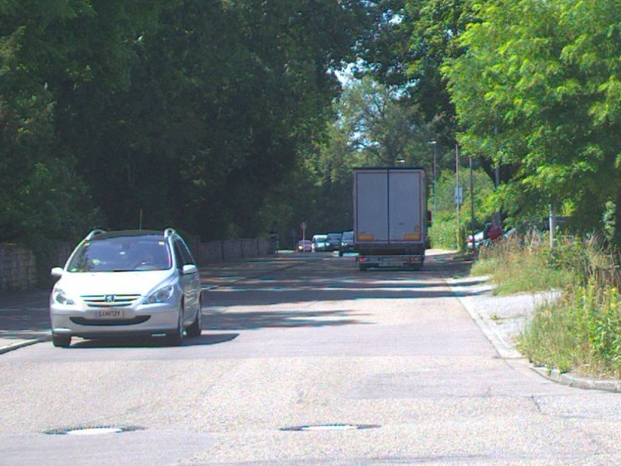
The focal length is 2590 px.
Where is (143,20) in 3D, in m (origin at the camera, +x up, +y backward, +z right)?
(4.91, -60.27, -3.87)

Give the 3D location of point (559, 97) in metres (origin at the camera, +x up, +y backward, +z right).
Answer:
(2.17, -41.45, 4.00)

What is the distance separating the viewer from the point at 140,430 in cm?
2103

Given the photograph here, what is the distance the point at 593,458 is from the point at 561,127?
1009 inches

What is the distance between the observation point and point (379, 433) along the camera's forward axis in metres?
19.1

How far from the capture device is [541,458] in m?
16.2

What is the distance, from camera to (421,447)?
58.3 ft

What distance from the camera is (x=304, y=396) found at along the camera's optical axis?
24161 mm

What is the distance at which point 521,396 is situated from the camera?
23292 millimetres

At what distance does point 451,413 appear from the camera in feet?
70.4

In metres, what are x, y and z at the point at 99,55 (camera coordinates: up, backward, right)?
(4.21, -62.03, -5.03)

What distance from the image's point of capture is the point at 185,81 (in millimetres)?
74007

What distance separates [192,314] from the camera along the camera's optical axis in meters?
34.6
